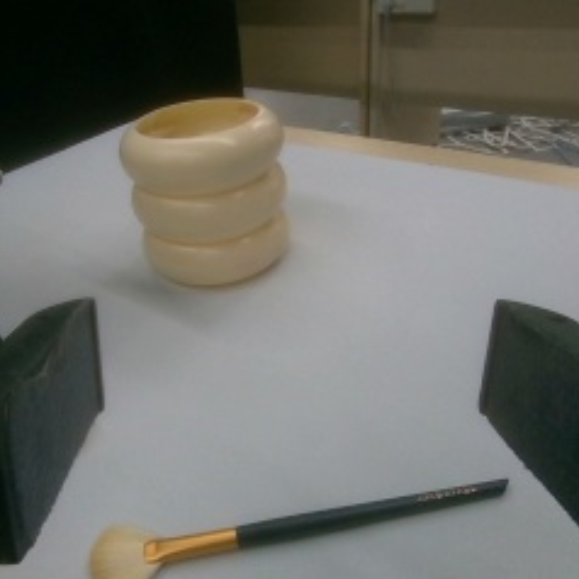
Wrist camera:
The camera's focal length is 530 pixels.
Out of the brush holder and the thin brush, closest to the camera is the thin brush.
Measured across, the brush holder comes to 3.8 inches.
